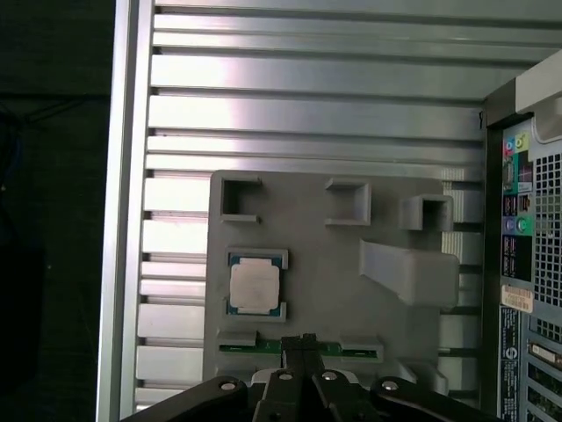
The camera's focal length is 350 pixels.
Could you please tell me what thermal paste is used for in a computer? Helping heat move from a chip to its cooler
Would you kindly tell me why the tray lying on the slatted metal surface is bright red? The tray is actually grey, not bright red.
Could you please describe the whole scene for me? A grey tray with several raised holders sits on a ridged, silvery metal surface, with a few parts resting in it. Part of a computer with colourful ports is visible along the right side, and the dark gripper reaches in from the bottom. The area to the left of the metal surface is very dark.
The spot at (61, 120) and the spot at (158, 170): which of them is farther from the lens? The spot at (61, 120).
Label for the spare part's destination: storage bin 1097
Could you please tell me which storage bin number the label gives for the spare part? The label gives storage bin number 1097.
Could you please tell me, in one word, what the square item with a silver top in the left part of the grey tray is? Processor
